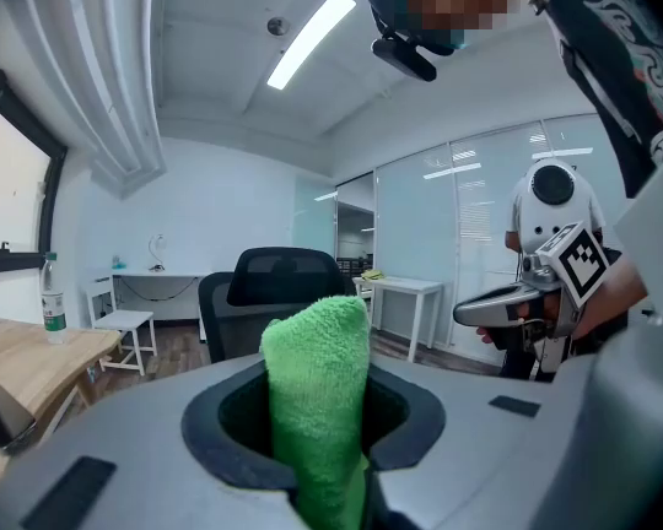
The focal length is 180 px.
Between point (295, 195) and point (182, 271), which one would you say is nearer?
point (182, 271)

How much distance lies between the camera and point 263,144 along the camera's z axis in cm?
248.2

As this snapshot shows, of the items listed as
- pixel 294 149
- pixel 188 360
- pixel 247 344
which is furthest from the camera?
pixel 294 149

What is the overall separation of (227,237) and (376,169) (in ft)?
8.218

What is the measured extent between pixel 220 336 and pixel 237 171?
2572 millimetres

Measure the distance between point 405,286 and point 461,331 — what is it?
91.5cm

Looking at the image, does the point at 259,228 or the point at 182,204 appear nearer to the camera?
the point at 182,204

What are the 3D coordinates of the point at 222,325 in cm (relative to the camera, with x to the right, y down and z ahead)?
(-30.5, 17.6, 46.3)

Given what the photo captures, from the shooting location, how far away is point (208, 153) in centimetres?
195.3

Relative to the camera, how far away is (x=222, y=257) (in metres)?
2.185

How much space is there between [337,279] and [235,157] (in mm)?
2624

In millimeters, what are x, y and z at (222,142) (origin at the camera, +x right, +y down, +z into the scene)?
(-1504, -1733, 2066)

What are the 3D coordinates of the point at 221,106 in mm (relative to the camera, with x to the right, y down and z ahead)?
(-1604, -2408, 1973)

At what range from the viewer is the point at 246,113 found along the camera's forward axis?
2242 millimetres

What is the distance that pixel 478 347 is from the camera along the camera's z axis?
5.565ft

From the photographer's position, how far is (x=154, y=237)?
1.606 metres

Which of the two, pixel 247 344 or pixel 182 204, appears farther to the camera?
pixel 182 204

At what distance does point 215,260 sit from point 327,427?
99.72 inches

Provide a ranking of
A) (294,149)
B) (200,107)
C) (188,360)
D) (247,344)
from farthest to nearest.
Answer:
(294,149) → (200,107) → (188,360) → (247,344)

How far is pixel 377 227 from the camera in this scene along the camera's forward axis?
285.3 centimetres

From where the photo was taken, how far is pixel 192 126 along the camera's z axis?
1.752 m

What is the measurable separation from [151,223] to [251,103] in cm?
238.5

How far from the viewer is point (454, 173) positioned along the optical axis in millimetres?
1935
